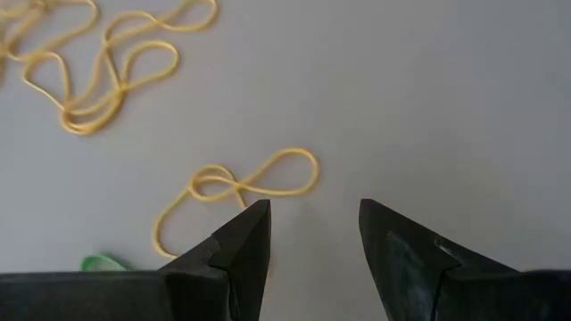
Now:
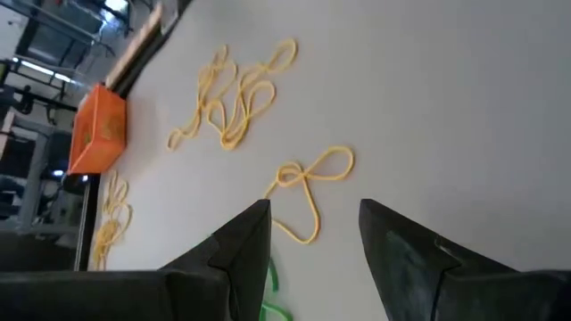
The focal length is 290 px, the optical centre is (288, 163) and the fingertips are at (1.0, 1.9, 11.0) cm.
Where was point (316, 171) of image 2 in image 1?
[258, 182]
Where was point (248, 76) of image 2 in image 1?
[123, 26]
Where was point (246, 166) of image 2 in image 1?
[120, 164]
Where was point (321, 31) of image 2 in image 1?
out of view
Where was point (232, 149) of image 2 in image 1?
[87, 134]
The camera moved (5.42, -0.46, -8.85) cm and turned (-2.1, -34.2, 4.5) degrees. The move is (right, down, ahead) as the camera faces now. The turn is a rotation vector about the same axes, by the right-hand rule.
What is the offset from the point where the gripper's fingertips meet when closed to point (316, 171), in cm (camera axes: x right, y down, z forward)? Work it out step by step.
In image 1: (258, 182)
Lens distortion: small
Corrected for the turn = (258, 182) rotated by (2.1, 34.2, -4.5) degrees = (445, 168)
Shift in x = 445 − 316 = 129 px
Pixels from centre = 445 − 288 = 157 px
Depth = (focal length × move right − pixels from centre × move ahead) ÷ shift = (290 × 5.42 − 157 × (-8.85)) ÷ 129 = (1571.8 − (-1389.45)) ÷ 129 = 2961.25 ÷ 129 = 23.0 cm
Right of the camera = (x − centre x) × depth ÷ focal length = (316 − 288) × 23.0 ÷ 290 = 2.2 cm
Down from the camera = (y − centre y) × depth ÷ focal length = (171 − 163) × 23.0 ÷ 290 = 0.6 cm
From the fingertips = (right, down, depth) − fingertips = (2.2, 0.6, 23.0) − (1.0, 1.9, 11.0) = (1.2, -1.3, 12.0) cm
Would the fingertips close on that exact spot? no
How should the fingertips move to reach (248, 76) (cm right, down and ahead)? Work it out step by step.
In image 1: (123, 26)
Lens distortion: small
Corrected for the turn = (123, 26) rotated by (2.1, 34.2, -4.5) degrees = (301, 38)
Shift in x = 301 − 248 = 53 px
Pixels from centre = 301 − 288 = 13 px
Depth = (focal length × move right − pixels from centre × move ahead) ÷ shift = (290 × 5.42 − 13 × (-8.85)) ÷ 53 = (1571.8 − (-115.05)) ÷ 53 = 1686.85 ÷ 53 = 31.8 cm
Right of the camera = (x − centre x) × depth ÷ focal length = (248 − 288) × 31.8 ÷ 290 = -4.4 cm
Down from the camera = (y − centre y) × depth ÷ focal length = (76 − 163) × 31.8 ÷ 290 = -9.5 cm
From the fingertips = (right, down, depth) − fingertips = (-4.4, -9.5, 31.8) − (1.0, 1.9, 11.0) = (-5.4, -11.4, 20.8) cm
Would the fingertips close on that exact spot? no
